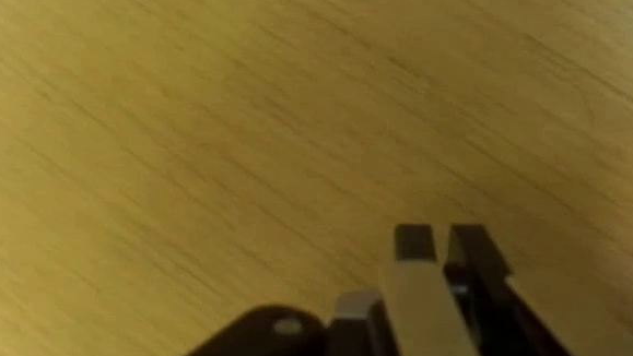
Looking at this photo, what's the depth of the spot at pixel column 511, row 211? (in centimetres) 23.5 centimeters.
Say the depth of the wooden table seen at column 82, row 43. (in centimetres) 26.2 centimeters.
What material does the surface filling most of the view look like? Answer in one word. Wood
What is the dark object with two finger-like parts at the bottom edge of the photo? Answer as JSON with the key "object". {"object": "gripper"}
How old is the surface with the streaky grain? I can't tell how old it is from a photo.
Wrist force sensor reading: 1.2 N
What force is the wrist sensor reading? The wrist force sensor reads 1.2 N.
